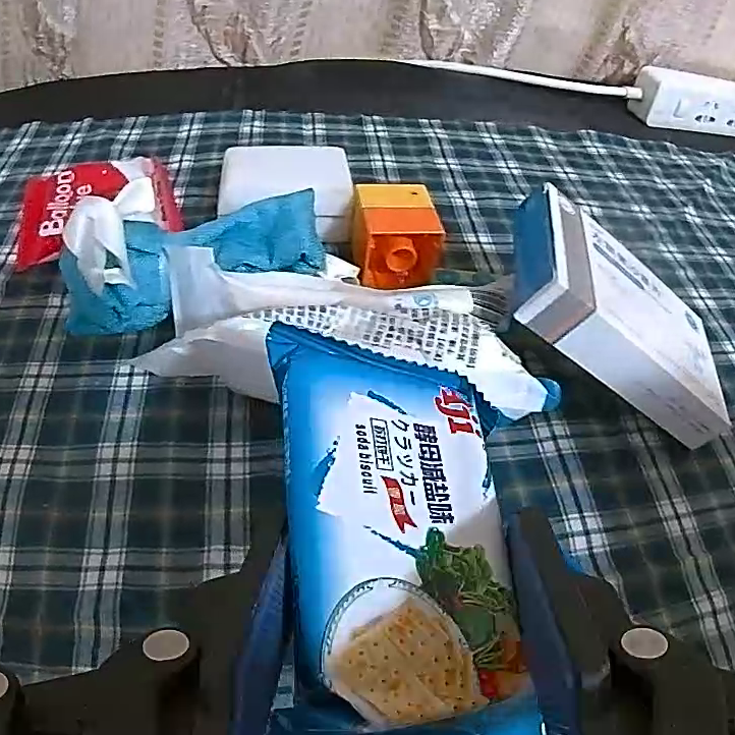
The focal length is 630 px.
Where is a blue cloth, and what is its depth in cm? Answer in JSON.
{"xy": [269, 233], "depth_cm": 22.1}
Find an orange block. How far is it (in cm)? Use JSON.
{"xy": [395, 236], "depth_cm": 24.8}
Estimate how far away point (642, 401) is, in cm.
21.0
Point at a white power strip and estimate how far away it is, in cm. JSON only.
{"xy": [712, 110], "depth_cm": 46.4}
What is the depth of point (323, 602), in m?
0.095
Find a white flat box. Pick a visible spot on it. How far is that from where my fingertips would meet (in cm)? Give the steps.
Where the fingertips would meet: pixel (409, 524), depth ≈ 13.1 cm
White flat box: pixel (284, 176), depth ≈ 26.7 cm
Ahead = object depth - fingertip depth = 26.7 - 13.1 = 13.6 cm
Right of the fingertips ≈ -5.6 cm
Down from the fingertips ≈ -11.7 cm
Total distance = √(ahead² + right² + down²) = √(13.6² + (-5.6)² + (-11.7)²) = 18.8 cm
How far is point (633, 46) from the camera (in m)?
0.447
